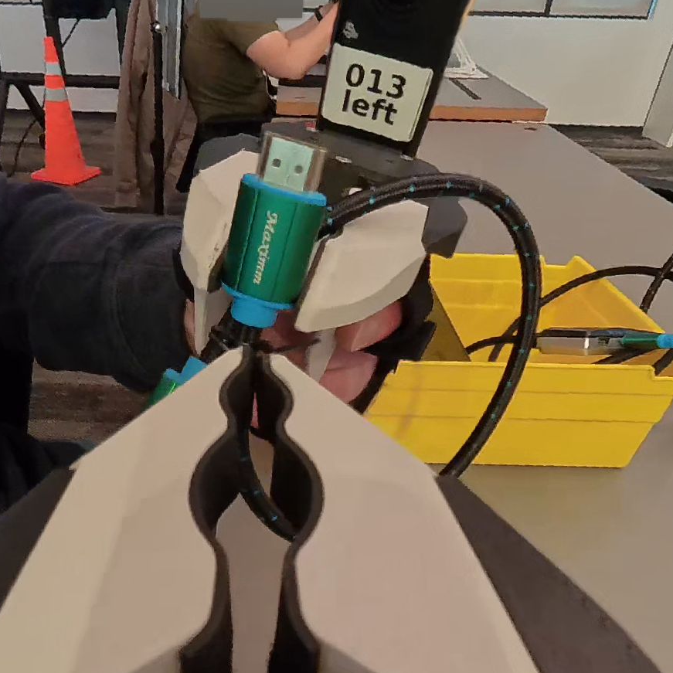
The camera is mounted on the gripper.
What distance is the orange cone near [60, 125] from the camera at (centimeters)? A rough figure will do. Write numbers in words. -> three hundred thirty-eight centimetres
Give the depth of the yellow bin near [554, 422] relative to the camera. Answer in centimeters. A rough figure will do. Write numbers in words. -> forty-eight centimetres
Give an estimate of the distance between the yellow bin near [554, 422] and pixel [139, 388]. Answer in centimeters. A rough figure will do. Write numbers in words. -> thirty centimetres
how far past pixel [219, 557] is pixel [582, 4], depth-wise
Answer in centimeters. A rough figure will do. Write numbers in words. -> four hundred ninety-one centimetres
